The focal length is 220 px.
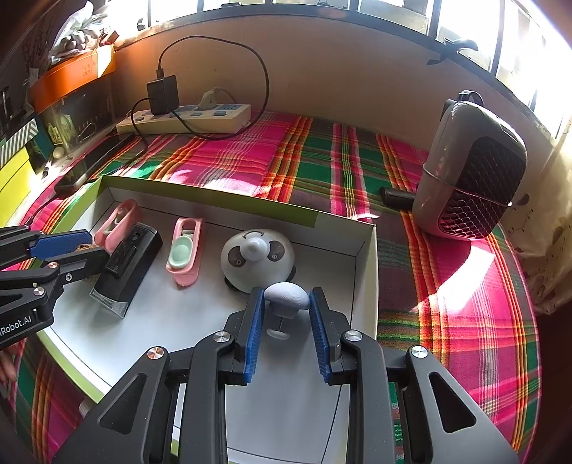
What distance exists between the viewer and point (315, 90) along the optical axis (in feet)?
1.028

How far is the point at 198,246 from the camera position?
0.438ft

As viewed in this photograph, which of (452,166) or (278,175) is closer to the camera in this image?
(452,166)

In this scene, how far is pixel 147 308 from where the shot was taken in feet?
0.386

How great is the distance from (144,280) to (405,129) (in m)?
0.431

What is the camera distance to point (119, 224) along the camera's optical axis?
0.453 feet

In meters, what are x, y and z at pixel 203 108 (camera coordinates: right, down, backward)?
(-0.130, -0.209, -0.288)

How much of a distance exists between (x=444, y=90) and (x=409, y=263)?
1.076ft

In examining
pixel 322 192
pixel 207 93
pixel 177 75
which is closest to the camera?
pixel 322 192

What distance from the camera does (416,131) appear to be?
31.1 centimetres

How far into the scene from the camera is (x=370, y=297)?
106 millimetres

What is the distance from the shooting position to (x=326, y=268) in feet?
0.483

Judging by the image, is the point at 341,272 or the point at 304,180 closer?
the point at 341,272

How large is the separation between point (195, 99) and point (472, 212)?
483mm

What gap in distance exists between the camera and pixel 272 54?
27.6 cm

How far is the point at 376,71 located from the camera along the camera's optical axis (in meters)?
0.257

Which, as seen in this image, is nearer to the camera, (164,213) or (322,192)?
(164,213)

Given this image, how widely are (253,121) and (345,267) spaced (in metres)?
0.278

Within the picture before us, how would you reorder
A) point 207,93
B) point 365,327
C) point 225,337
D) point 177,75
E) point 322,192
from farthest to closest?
point 177,75 → point 207,93 → point 322,192 → point 365,327 → point 225,337

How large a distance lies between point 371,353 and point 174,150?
0.291m

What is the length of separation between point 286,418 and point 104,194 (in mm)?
236

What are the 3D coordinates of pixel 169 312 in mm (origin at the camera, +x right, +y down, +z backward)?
(-72, 46, -119)

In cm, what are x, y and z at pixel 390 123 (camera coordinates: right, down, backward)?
(18.9, -20.7, -31.9)
